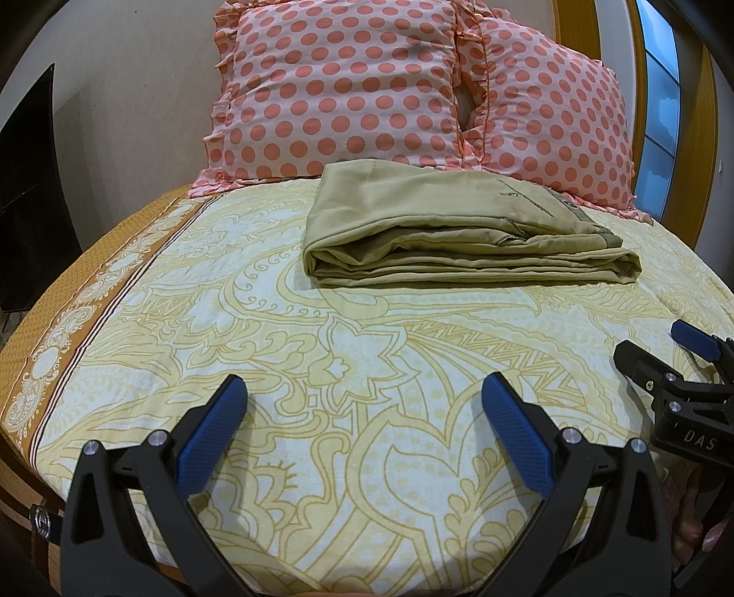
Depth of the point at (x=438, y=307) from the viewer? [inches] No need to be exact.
6 in
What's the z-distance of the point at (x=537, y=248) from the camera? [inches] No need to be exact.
7 in
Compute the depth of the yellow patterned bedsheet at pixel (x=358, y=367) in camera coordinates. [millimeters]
124 mm
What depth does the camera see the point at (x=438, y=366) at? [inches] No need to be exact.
5 in
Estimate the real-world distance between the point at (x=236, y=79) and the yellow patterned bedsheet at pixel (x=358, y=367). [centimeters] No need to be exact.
51 cm
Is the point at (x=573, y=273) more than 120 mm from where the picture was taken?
yes
